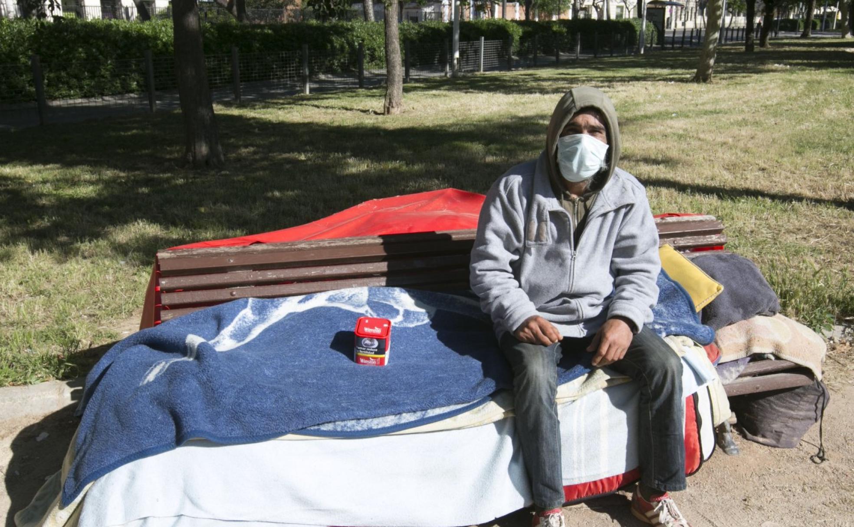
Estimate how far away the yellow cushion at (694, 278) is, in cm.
349.6
